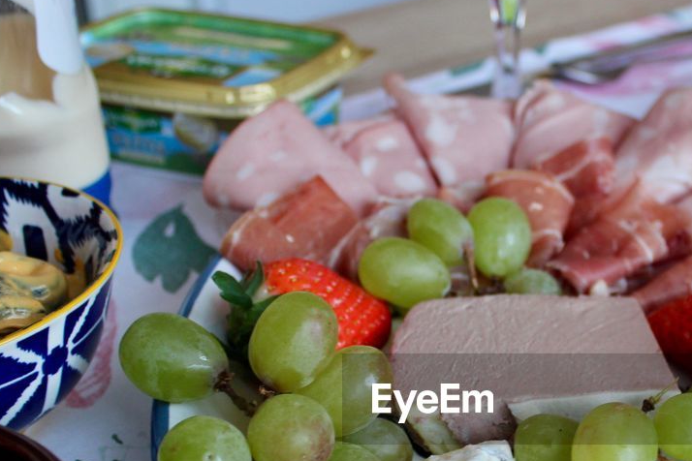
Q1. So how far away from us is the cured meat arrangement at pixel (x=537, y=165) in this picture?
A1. 590 mm.

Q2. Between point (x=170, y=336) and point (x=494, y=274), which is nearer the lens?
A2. Point (x=170, y=336).

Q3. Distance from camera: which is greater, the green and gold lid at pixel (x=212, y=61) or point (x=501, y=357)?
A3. The green and gold lid at pixel (x=212, y=61).

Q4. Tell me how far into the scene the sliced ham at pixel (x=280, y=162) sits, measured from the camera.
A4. 556 mm.

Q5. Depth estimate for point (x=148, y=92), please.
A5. 583 mm.

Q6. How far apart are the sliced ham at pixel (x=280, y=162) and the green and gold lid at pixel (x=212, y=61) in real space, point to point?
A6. 102 mm.

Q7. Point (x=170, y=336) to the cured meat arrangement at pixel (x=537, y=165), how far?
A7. 229 mm.

